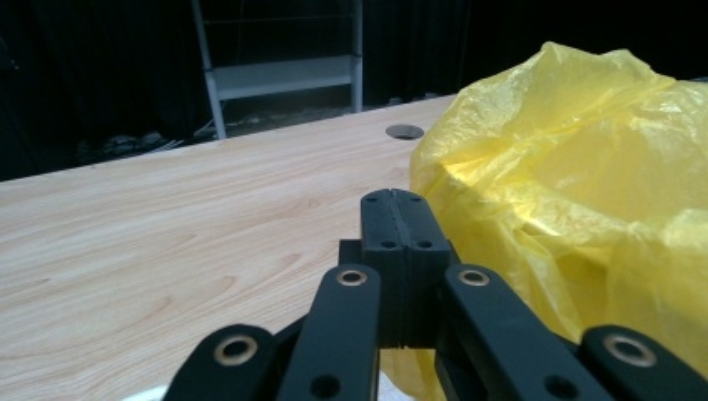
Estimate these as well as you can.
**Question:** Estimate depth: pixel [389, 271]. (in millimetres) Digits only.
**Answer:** 82

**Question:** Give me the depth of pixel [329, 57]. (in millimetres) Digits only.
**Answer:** 1873

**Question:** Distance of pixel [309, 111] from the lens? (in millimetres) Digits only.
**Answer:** 2176

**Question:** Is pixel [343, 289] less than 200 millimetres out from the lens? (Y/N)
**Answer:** Y

